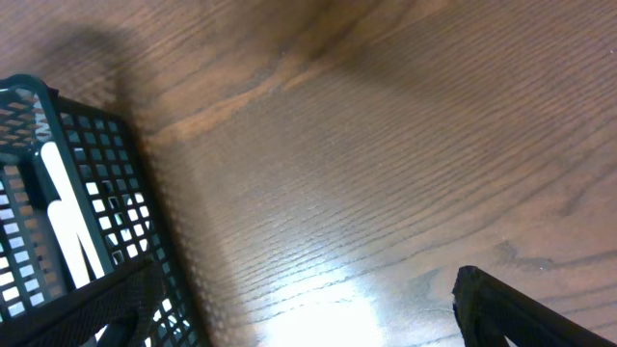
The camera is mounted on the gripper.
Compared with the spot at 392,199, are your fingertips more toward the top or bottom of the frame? Bottom.
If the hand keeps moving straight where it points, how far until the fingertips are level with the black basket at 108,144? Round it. 15 cm.
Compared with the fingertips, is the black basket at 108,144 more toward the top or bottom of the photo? Top.
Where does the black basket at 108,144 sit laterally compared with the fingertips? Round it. 15 cm to the left.
